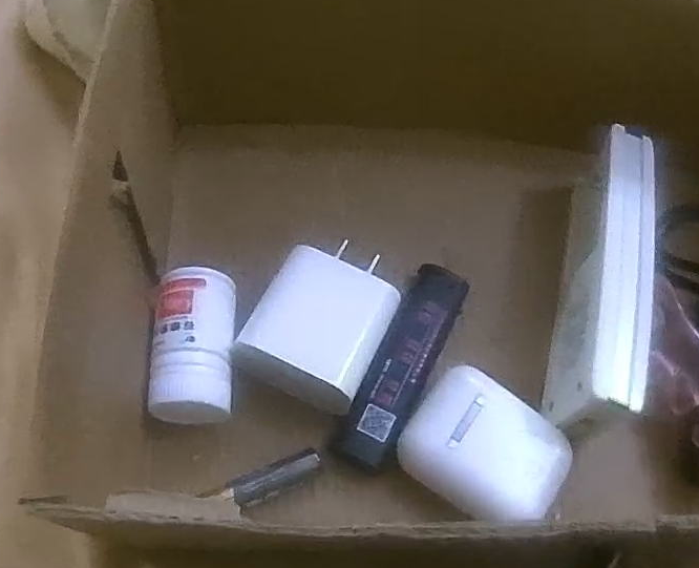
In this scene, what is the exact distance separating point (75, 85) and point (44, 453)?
0.731 feet

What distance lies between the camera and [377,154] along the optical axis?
26.7cm

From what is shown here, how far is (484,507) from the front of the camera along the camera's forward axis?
0.188 metres

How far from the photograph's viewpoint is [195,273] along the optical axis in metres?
0.204

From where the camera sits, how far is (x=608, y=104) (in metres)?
0.254

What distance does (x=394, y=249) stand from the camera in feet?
0.806

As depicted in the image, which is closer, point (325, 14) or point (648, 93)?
point (325, 14)

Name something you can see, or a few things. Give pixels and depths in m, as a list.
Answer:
- black lighter [402, 364]: 0.212 m
- red label [175, 299]: 0.200 m
- white earbud case [486, 443]: 0.193 m
- white square plug charger [318, 328]: 0.200 m

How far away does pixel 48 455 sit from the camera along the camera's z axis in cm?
10.8

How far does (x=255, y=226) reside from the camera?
9.60 inches

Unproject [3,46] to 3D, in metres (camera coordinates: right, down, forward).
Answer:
(-0.174, -0.133, 0.289)

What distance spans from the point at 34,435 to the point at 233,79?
17.4 centimetres

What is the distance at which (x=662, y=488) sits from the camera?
0.212 m

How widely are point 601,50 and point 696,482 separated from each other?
0.553 ft

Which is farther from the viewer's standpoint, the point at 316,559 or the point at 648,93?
the point at 648,93

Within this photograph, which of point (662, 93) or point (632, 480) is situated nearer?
point (632, 480)

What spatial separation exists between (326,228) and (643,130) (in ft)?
0.493

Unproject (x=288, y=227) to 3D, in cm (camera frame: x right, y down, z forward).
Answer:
(-2.3, -2.2, 24.5)
